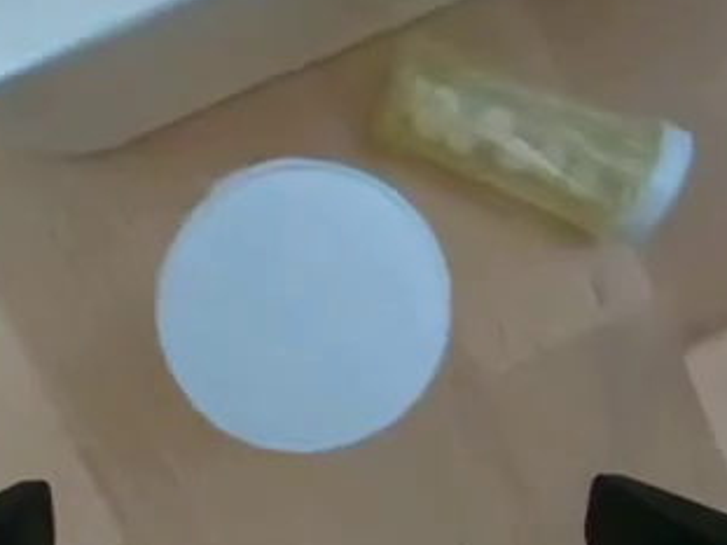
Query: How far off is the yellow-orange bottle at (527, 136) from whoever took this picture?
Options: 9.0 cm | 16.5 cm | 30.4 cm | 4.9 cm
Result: 16.5 cm
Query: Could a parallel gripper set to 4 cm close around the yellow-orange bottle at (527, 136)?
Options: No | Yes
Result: Yes
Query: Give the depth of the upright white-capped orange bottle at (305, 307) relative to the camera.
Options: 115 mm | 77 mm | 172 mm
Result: 115 mm
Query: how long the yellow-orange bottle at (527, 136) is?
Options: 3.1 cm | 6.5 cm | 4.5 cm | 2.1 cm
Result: 6.5 cm
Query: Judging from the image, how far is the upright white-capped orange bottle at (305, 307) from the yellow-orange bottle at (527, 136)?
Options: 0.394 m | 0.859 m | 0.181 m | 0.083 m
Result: 0.083 m
